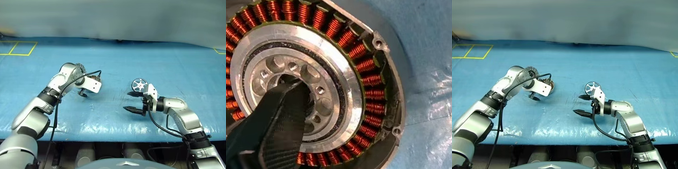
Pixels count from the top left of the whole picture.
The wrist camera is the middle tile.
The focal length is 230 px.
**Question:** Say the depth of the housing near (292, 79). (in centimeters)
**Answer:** 9.7 cm

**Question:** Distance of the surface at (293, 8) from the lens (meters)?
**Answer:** 0.086 m

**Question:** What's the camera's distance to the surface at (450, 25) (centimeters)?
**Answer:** 8.9 cm

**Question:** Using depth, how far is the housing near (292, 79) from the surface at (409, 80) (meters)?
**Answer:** 0.053 m

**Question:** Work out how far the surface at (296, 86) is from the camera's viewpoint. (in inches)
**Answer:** 3.6 in

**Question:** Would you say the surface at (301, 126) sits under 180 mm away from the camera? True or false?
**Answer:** true

